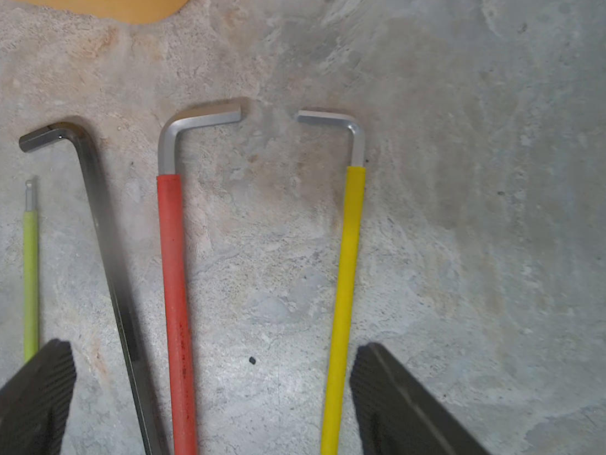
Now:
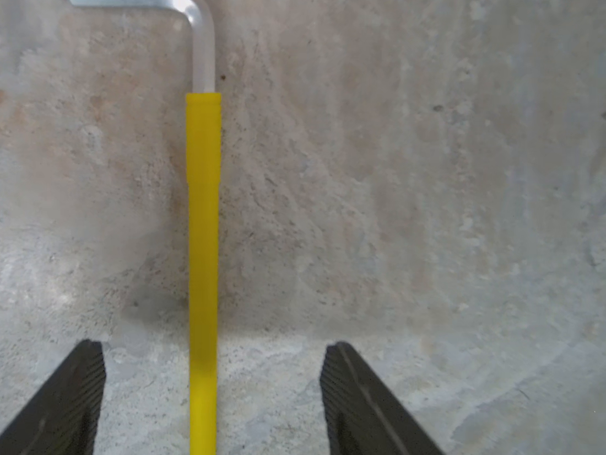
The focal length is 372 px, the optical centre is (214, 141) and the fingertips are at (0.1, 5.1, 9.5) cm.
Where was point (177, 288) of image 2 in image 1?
[329, 273]
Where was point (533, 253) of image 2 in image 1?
[585, 303]
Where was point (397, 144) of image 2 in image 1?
[473, 211]
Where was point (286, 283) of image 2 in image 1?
[397, 285]
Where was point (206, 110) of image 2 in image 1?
[357, 175]
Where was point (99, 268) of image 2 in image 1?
[288, 252]
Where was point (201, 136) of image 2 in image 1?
[353, 188]
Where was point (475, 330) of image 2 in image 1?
[539, 352]
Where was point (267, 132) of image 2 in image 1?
[390, 192]
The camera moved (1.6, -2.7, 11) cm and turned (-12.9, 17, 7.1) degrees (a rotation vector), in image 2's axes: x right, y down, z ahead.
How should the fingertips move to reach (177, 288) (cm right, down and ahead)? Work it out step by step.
Match in image 1: (329, 273)
Lens distortion: small
With the camera's turn undone = (329, 273) rotated by (12.9, -17, -7.1) degrees = (221, 173)
Disparity in y = 173 - 288 = -115 px
Pixels from centre = 173 - 141 = 32 px
Depth = (focal length * move down - pixels from centre * move ahead) / disparity = (372 * (-2.7) - 32 * 11) / (-115) = (-1004.4 - 352) / (-115) = -1356.4 / (-115) = 11.8 cm
Right of the camera ~ -1.2 cm
Down from the camera ~ 4.3 cm
Offset = (right, down, depth) - fingertips = (-1.2, 4.3, 11.8) - (0.1, 5.1, 9.5) = (-1.3, -0.8, 2.3) cm
Between the fingers? no
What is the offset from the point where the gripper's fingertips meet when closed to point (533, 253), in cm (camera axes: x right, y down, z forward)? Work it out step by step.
Match in image 1: (585, 303)
Lens distortion: small
With the camera's turn undone = (585, 303) rotated by (12.9, -17, -7.1) degrees = (408, 160)
Disparity in x = 408 - 533 = -125 px
Pixels from centre = 408 - 214 = 194 px
Depth = (focal length * move right - pixels from centre * move ahead) / disparity = (372 * 1.6 - 194 * 11) / (-125) = (595.2 - 2134) / (-125) = -1538.8 / (-125) = 12.3 cm
Right of the camera ~ 10.6 cm
Down from the camera ~ 3.5 cm
Offset = (right, down, depth) - fingertips = (10.6, 3.5, 12.3) - (0.1, 5.1, 9.5) = (10.5, -1.6, 2.8) cm
Between the fingers? no
